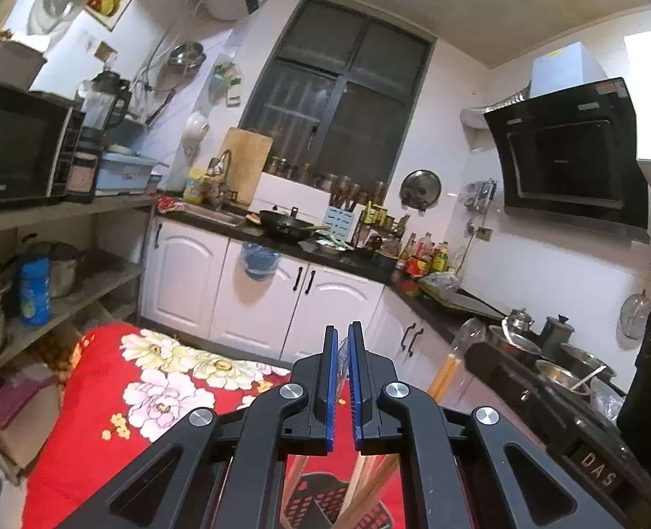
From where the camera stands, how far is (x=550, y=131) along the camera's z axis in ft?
2.794

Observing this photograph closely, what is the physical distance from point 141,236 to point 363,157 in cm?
152.8

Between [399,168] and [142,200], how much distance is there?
5.288ft

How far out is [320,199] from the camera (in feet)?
6.195

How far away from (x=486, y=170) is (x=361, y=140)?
0.914 m

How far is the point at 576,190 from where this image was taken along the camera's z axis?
0.828 m

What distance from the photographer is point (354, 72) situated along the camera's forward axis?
1830 mm

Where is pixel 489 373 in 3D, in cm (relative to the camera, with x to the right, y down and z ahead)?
(8.2, 5.4, 12.0)

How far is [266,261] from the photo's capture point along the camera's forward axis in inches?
51.03

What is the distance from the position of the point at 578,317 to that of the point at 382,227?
1.330 meters

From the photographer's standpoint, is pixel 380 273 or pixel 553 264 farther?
pixel 380 273

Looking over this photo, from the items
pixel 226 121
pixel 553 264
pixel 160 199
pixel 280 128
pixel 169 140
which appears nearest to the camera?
pixel 553 264

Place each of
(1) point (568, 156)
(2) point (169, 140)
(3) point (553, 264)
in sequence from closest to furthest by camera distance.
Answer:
1. (1) point (568, 156)
2. (3) point (553, 264)
3. (2) point (169, 140)

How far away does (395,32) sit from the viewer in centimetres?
176.6

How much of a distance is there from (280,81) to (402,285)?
169.3 cm

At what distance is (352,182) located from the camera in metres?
1.929

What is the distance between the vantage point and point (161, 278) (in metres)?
1.334

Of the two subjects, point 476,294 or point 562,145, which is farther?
point 476,294

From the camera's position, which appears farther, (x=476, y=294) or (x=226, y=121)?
(x=226, y=121)

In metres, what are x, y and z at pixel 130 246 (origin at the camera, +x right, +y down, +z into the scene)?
(-1.013, -0.097, 1.250)

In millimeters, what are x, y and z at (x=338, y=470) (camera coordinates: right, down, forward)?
(18, 344, 394)

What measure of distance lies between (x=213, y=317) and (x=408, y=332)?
3.214 ft

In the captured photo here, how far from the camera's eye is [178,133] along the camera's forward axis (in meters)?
1.403
